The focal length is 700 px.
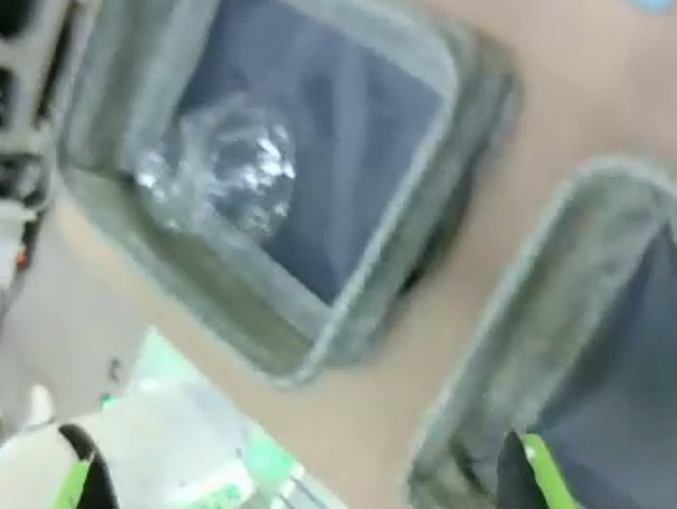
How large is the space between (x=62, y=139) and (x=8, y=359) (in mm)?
2238

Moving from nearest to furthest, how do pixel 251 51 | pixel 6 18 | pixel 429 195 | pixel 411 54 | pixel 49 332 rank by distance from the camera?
pixel 429 195 < pixel 411 54 < pixel 251 51 < pixel 6 18 < pixel 49 332

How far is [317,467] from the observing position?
0.498m

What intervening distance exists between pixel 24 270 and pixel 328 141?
7.097 feet

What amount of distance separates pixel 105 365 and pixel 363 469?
1775mm

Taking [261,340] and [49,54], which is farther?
[49,54]

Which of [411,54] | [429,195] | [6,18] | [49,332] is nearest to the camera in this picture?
[429,195]

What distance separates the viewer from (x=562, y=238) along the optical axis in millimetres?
328

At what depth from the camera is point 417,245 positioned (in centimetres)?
38.3

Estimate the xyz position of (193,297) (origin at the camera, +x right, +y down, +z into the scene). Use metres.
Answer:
(-0.093, 0.028, 0.450)

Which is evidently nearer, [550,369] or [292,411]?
[550,369]

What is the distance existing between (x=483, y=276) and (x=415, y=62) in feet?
0.444

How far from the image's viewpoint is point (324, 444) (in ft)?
1.621

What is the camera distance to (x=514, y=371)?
389mm

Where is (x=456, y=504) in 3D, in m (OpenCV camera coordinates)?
(0.069, 0.143, 0.386)

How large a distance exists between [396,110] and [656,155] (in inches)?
6.32

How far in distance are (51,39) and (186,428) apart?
1717 mm

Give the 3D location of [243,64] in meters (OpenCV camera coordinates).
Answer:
(-0.067, -0.138, 0.496)

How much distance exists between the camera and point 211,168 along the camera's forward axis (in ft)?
1.683

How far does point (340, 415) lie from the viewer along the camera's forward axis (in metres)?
0.483

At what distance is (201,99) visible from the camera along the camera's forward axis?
524mm

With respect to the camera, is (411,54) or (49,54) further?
(49,54)

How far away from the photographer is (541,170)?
0.389 m
